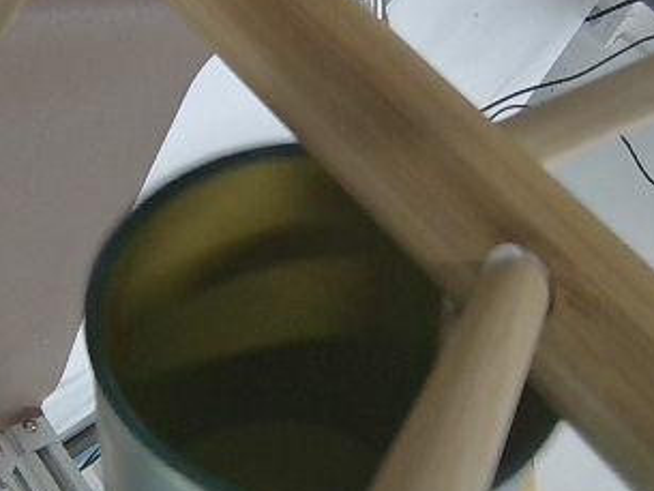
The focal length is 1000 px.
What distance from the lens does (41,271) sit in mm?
529

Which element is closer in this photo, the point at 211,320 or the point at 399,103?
the point at 399,103

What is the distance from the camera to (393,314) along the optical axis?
0.605 feet

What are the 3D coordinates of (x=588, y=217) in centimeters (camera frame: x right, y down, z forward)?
(3.8, -0.4, 14.8)

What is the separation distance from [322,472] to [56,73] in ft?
0.913

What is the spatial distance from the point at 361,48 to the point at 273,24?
16mm

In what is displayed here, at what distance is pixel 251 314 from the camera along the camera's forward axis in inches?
7.29

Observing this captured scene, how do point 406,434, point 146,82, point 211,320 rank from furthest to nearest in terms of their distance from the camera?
point 146,82 → point 211,320 → point 406,434

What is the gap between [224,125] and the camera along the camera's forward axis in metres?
0.753

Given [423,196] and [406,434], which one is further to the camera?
[423,196]

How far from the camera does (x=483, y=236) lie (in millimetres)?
146

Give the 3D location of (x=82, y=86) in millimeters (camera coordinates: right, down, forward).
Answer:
(-110, -71, 441)

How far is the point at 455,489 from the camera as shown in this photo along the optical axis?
9.8 centimetres

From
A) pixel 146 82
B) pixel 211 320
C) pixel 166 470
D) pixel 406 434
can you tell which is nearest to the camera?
pixel 406 434

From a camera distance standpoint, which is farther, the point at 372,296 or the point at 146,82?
the point at 146,82

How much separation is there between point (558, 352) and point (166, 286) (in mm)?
67

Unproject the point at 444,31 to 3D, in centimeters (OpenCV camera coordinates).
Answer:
(10.5, -19.1, 88.6)

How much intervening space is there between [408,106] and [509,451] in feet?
0.183

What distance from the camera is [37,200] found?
481 mm

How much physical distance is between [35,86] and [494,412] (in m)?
0.353

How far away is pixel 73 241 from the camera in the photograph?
52.9 centimetres

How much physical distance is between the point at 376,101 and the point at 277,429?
3.06 inches

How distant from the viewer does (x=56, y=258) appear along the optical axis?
1.738ft
